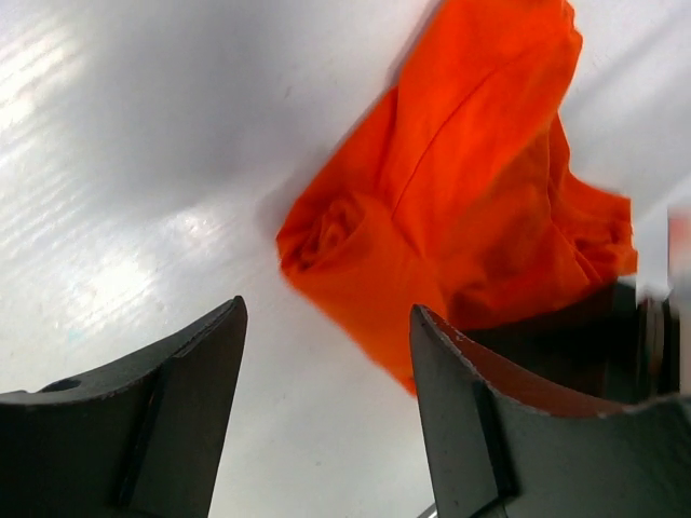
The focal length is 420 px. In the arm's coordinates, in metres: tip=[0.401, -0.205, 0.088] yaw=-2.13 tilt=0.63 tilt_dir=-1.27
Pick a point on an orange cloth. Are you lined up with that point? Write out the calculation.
Orange cloth: pixel (449, 207)
Where the gripper would land if lowered straight down: (277, 252)
Gap right in the picture ~ 0.096 m
Gap up in the picture ~ 0.011 m
Picture right, in the arm's axes = (cos(yaw), sin(yaw)) = (cos(-2.13), sin(-2.13)) = (-0.531, -0.848)
Picture up, in the arm's axes = (-sin(yaw), cos(yaw)) = (0.848, -0.531)
Move = gap right * picture right + gap up * picture up = 0.096 * (-0.531, -0.848) + 0.011 * (0.848, -0.531) = (-0.042, -0.087) m
New position = tip + move = (0.401, -0.205) + (-0.042, -0.087) = (0.359, -0.292) m
Length of the move = sqrt((-0.042)**2 + (-0.087)**2) = 0.097 m
Lined up (within 0.02 m)? 0.097 >= 0.02, so no
